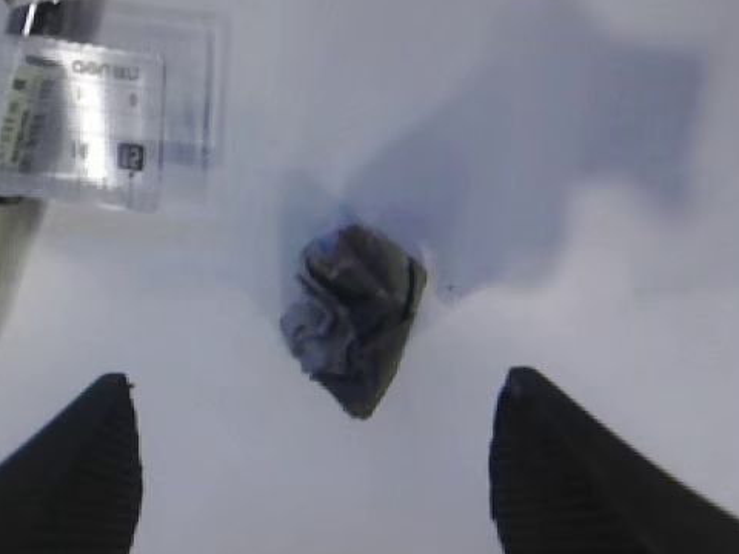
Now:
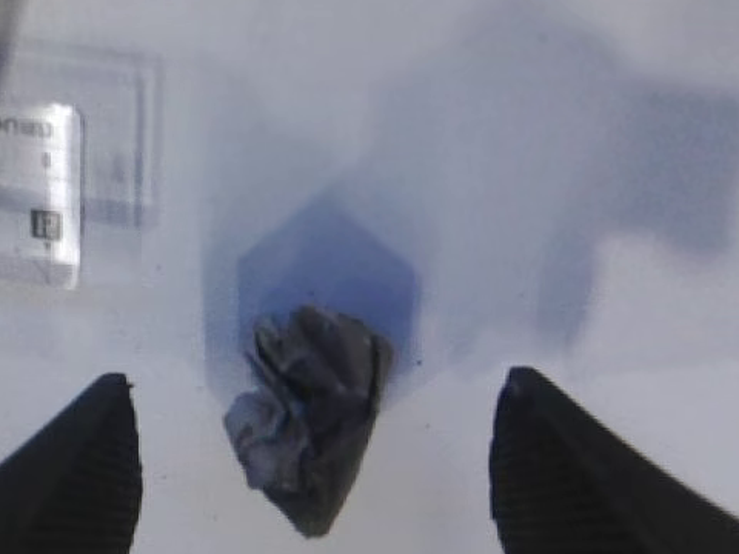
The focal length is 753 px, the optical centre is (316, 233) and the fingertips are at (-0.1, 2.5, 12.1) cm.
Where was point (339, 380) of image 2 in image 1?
[381, 286]
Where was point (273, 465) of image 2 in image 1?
[323, 354]
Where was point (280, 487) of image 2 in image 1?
[330, 371]
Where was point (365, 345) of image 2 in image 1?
[403, 261]
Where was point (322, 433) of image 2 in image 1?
[366, 331]
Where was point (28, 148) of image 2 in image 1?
[118, 90]
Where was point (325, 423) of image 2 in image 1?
[368, 324]
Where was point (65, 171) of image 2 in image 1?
[148, 109]
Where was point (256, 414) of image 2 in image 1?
[308, 318]
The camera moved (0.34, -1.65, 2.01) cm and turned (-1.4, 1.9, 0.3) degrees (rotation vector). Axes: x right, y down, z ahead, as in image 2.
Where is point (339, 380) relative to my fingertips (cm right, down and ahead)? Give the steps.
Same point in image 1: (381, 286)
Lens distortion: small
With the camera's turn undone = (381, 286) rotated by (1.4, -1.9, -0.3) degrees = (356, 267)
Parallax in y = 267 - 380 = -113 px
Pixels from centre = 267 - 233 = 34 px
Depth = (focal length * move down - pixels from centre * move ahead) / parallax = (753 * (-1.65) - 34 * 2.01) / (-113) = (-1242.45 - 68.34) / (-113) = -1310.79 / (-113) = 11.6 cm
Right of the camera = (x - centre x) * depth / focal length = (339 - 316) * 11.6 / 753 = 0.4 cm
Down from the camera = (y - centre y) * depth / focal length = (380 - 233) * 11.6 / 753 = 2.3 cm
Offset = (right, down, depth) - fingertips = (0.4, 2.3, 11.6) - (-0.1, 2.5, 12.1) = (0.5, -0.2, -0.5) cm
Between the fingers? yes
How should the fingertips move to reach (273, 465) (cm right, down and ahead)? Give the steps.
Same point in image 1: (323, 354)
Lens distortion: small
With the camera's turn undone = (323, 354) rotated by (1.4, -1.9, -0.3) degrees = (299, 335)
Parallax in y = 335 - 465 = -130 px
Pixels from centre = 335 - 233 = 102 px
Depth = (focal length * move down - pixels from centre * move ahead) / parallax = (753 * (-1.65) - 102 * 2.01) / (-130) = (-1242.45 - 205.02) / (-130) = -1447.47 / (-130) = 11.1 cm
Right of the camera = (x - centre x) * depth / focal length = (273 - 316) * 11.1 / 753 = -0.6 cm
Down from the camera = (y - centre y) * depth / focal length = (465 - 233) * 11.1 / 753 = 3.4 cm
Offset = (right, down, depth) - fingertips = (-0.6, 3.4, 11.1) - (-0.1, 2.5, 12.1) = (-0.5, 0.9, -1.0) cm
Between the fingers? yes
